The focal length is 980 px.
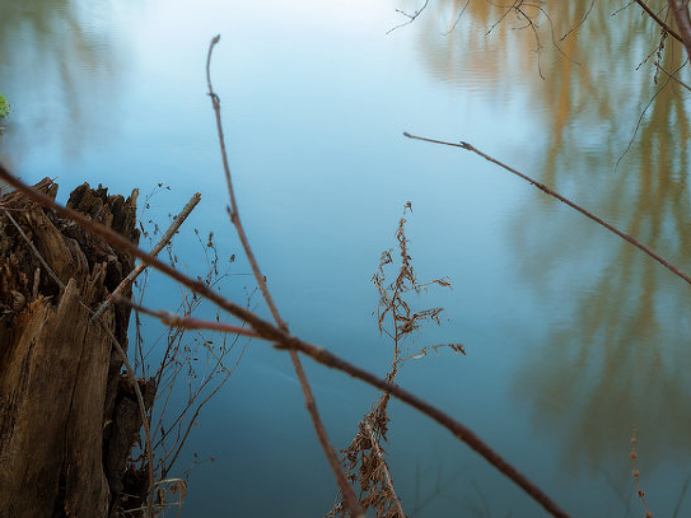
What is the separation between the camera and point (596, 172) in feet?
16.3

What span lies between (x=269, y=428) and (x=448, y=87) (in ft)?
10.5

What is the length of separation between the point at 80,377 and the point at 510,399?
6.38ft

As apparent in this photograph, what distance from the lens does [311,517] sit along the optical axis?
10.0 ft

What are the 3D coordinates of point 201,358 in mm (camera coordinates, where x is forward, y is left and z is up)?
(3627, 523, -357)

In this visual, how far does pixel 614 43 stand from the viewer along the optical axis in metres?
6.44

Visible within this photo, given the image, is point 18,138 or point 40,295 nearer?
point 40,295

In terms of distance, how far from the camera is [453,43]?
264 inches

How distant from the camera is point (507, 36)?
6.81 metres

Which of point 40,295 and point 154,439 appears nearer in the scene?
point 40,295

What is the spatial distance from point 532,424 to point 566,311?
725 mm

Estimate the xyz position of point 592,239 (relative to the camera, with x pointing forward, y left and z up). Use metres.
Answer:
(4.48, -1.14, 0.09)

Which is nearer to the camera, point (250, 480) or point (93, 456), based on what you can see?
point (93, 456)

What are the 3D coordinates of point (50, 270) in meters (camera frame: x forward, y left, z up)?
(1.92, 0.57, -0.02)

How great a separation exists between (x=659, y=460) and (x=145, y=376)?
1675mm

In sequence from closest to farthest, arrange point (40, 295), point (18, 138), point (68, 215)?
point (68, 215), point (40, 295), point (18, 138)

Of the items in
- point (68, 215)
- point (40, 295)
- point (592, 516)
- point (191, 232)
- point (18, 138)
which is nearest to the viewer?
point (68, 215)

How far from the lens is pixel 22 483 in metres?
1.86

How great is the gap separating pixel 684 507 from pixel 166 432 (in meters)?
1.58

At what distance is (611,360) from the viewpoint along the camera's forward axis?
368 cm

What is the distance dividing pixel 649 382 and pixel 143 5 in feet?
17.8

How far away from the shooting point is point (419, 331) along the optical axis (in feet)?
12.5

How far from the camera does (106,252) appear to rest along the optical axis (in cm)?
219
